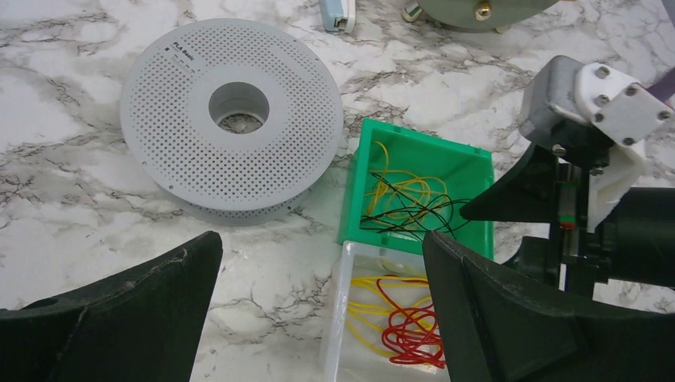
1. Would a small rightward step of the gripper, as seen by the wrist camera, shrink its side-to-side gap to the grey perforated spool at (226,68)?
no
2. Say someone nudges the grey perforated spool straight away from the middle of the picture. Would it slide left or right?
left
